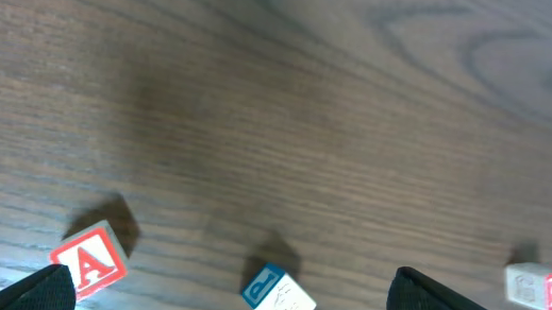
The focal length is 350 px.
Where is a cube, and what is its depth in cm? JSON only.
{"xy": [536, 280], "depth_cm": 27.5}
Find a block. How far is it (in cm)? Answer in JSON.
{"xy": [273, 294], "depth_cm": 20.9}
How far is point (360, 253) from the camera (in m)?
0.261
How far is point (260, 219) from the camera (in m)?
0.239
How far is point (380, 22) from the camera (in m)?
0.275
